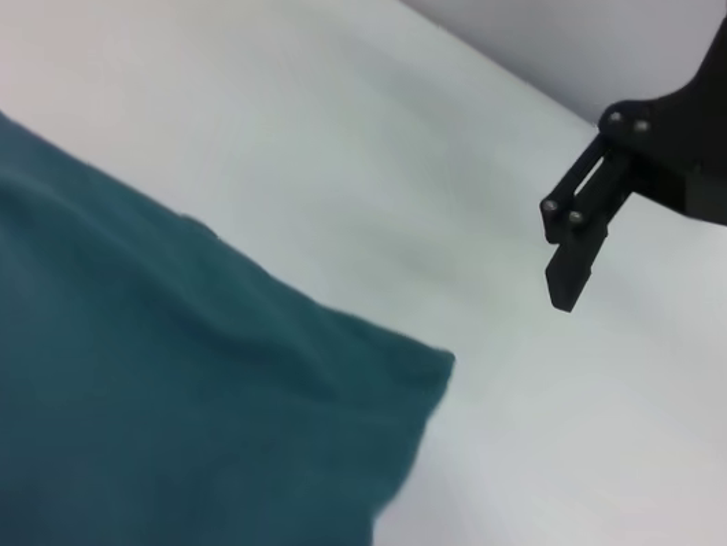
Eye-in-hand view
depth of the spot at (236, 92) relative to the spot at (535, 534), how much more
Reply in plain English.
Roughly 12.9 cm farther from the camera.
Camera distance of the spot at (575, 442)? Reply in plain English.
About 43.6 cm from the camera.
For the spot at (549, 465) and the spot at (235, 460), how much farther from the camera is the first? Reply in plain English.
About 8.2 cm.
Report the depth value at the spot at (130, 521). Reply in plain English.
Its depth is about 29.8 cm.
Distance, the spot at (236, 92) to the spot at (575, 442)? Reply in plain English.
28.2 cm
